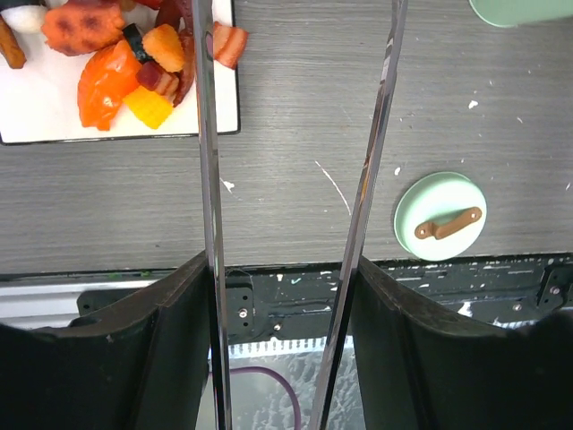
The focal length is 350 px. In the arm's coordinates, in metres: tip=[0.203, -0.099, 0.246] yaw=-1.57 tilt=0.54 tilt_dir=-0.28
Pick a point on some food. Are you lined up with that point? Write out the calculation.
Food: at (108, 78)
Going straight down, the gripper lands at: (246, 153)
Offset right in the image ≈ -0.114 m
Offset up in the image ≈ 0.071 m
Image right, in the arm's axes = (cos(yaw), sin(yaw)) = (cos(-1.57), sin(-1.57)) = (0.001, -1.000)
Image up, in the arm's axes = (-sin(yaw), cos(yaw)) = (1.000, 0.001)
Move = offset right * image right + offset up * image up = -0.114 * (0.001, -1.000) + 0.071 * (1.000, 0.001) = (0.071, 0.114) m
Goal = tip + move = (0.203, -0.099) + (0.071, 0.114) = (0.274, 0.015) m
Distance to move = sqrt(0.071^2 + 0.114^2) = 0.134 m
Lined up (within 0.02 m)? 0.134 >= 0.02, so no
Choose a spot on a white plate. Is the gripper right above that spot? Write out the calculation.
White plate: at (38, 107)
Going straight down, the gripper lands at: (246, 153)
Offset right in the image ≈ -0.182 m
Offset up in the image ≈ 0.047 m
Image right, in the arm's axes = (cos(yaw), sin(yaw)) = (cos(-1.57), sin(-1.57)) = (0.001, -1.000)
Image up, in the arm's axes = (-sin(yaw), cos(yaw)) = (1.000, 0.001)
Move = offset right * image right + offset up * image up = -0.182 * (0.001, -1.000) + 0.047 * (1.000, 0.001) = (0.047, 0.182) m
Goal = tip + move = (0.203, -0.099) + (0.047, 0.182) = (0.250, 0.083) m
Distance to move = sqrt(0.047^2 + 0.182^2) = 0.188 m
Lined up (within 0.02 m)? 0.188 >= 0.02, so no
